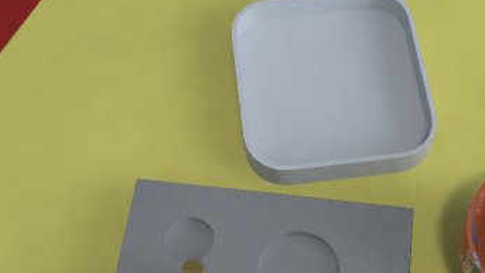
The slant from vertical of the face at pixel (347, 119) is 90 deg.
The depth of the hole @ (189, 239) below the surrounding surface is 0.5cm.
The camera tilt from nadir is 30 deg.
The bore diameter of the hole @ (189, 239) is 2.3cm.
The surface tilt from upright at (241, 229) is 90 deg.
